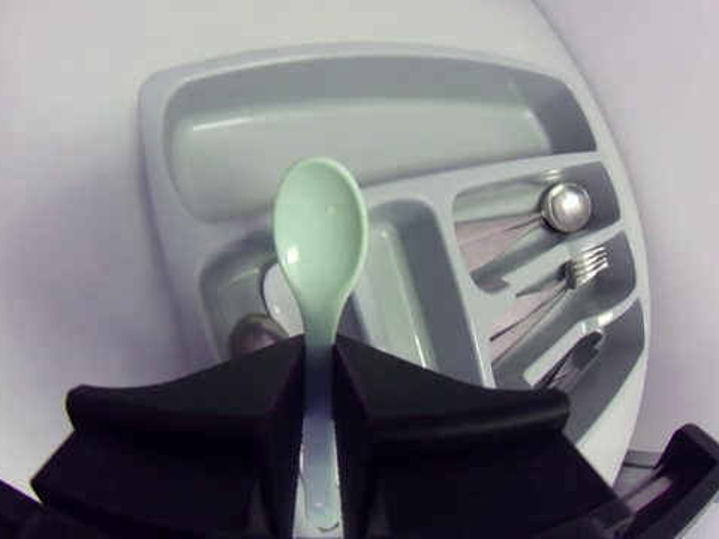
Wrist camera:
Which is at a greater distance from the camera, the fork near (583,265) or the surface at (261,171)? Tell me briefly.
That's the fork near (583,265).
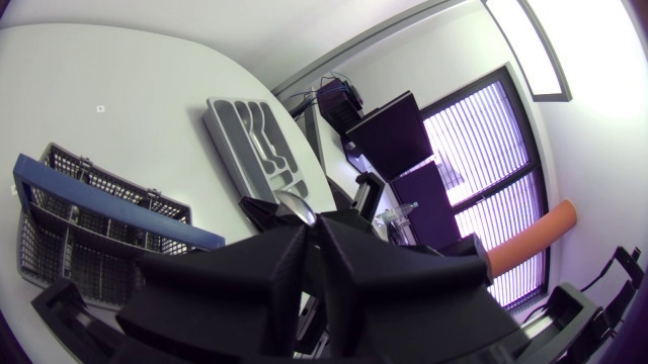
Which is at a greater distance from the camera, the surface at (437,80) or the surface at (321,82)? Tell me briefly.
That's the surface at (437,80).
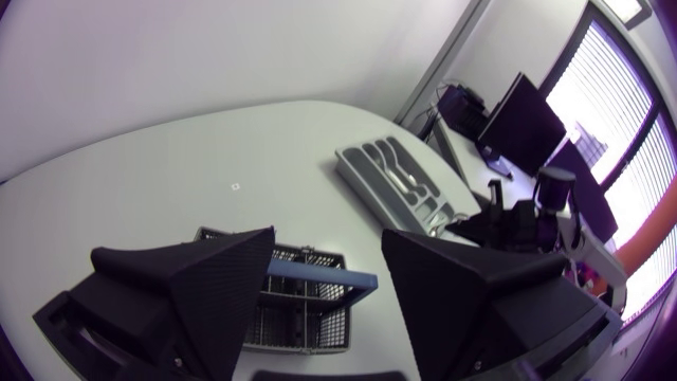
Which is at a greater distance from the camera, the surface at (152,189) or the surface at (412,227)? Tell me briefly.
That's the surface at (412,227).
